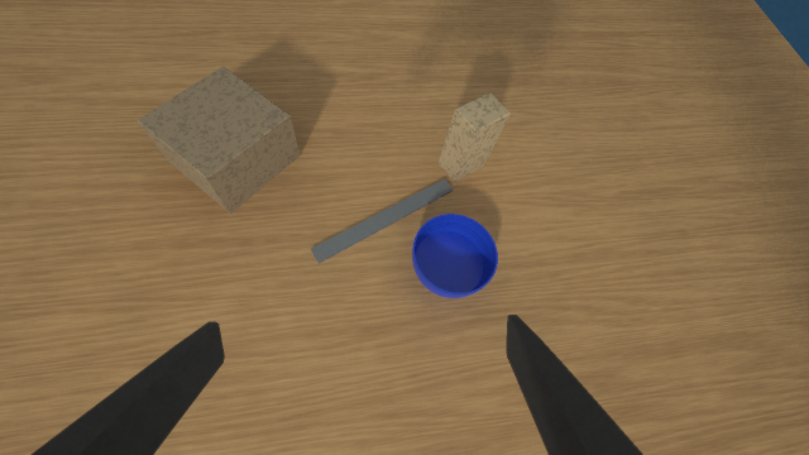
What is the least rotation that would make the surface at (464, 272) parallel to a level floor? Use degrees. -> 0 degrees
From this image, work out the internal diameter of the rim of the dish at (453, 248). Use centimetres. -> 6.8 cm
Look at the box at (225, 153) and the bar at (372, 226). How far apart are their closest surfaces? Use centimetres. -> 7.6 cm
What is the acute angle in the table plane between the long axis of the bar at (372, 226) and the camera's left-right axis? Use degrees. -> 33 degrees
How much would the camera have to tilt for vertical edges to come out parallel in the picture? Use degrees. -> 64 degrees
